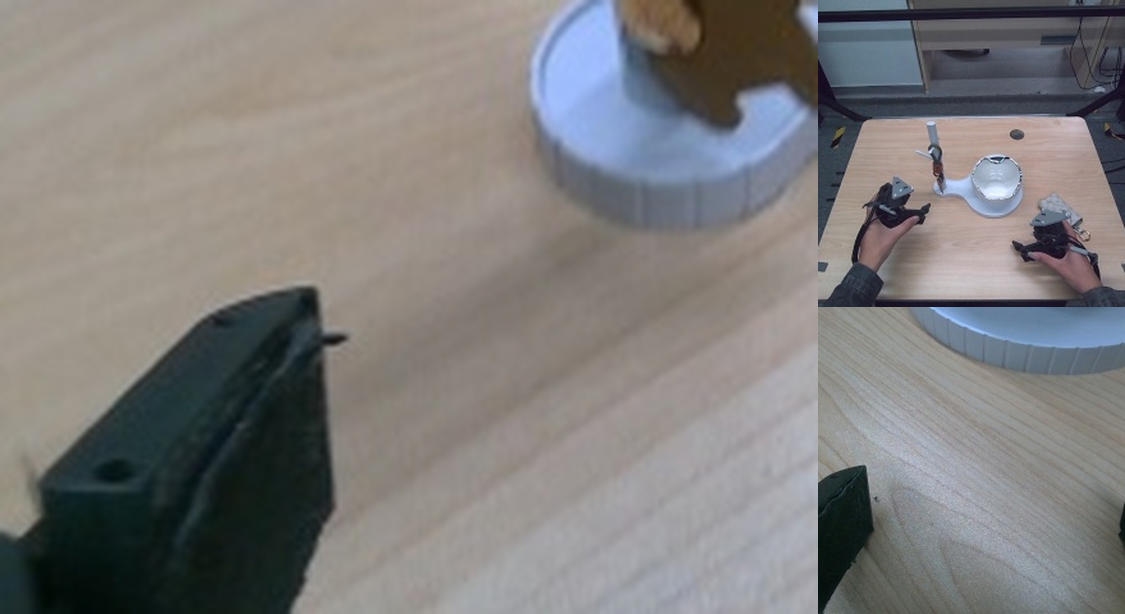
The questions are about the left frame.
Compared with the spot at (370, 520), is the spot at (16, 261) closer to the camera? Answer yes or no.
Answer: no
In the actual world, the spot at (370, 520) is how far from the spot at (16, 261)?
Answer: 10.2 cm
From this vantage point, how far off is the spot at (75, 261)?
Answer: 22.2 cm
Could you estimate how far the spot at (120, 93) is from the camera?
Answer: 24.5 cm
Please report the distance between the lens and the spot at (538, 75).
Answer: 20.0 cm
So how far is the spot at (416, 179) from the spot at (75, 261)?
Answer: 7.4 cm
Need depth of the spot at (770, 488) from the camera.
Answer: 16.2 cm
